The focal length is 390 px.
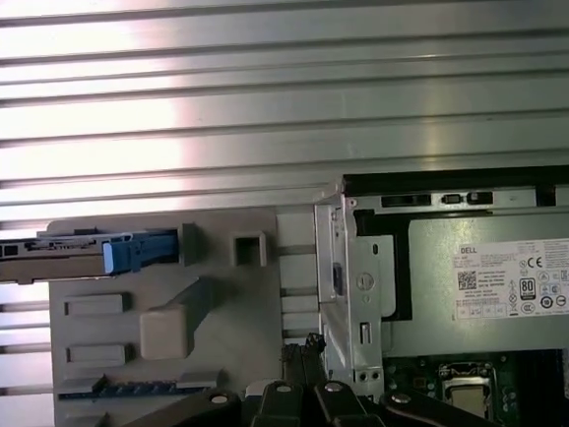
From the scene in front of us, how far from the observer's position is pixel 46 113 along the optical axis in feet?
1.222

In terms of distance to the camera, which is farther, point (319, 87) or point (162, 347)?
point (319, 87)

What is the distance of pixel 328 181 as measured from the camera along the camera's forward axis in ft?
1.235

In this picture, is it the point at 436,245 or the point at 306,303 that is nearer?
the point at 436,245

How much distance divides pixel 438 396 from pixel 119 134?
385 mm

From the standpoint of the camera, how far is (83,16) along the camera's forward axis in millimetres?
374

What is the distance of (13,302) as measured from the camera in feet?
1.209

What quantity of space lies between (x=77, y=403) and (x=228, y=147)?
0.279 metres

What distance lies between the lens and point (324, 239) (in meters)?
0.362

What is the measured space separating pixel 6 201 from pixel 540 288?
1.460ft

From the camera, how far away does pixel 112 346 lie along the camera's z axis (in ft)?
1.158

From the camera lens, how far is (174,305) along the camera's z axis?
0.788ft

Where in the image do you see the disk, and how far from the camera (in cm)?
[82,256], 21.7 cm

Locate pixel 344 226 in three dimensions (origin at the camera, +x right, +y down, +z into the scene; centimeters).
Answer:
(3.1, 0.7, 20.7)

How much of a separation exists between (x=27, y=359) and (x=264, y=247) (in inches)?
10.17

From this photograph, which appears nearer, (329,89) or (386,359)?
(386,359)

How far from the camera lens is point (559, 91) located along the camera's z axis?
38.2cm

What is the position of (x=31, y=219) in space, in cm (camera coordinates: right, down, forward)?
(-24.6, 0.6, 37.0)
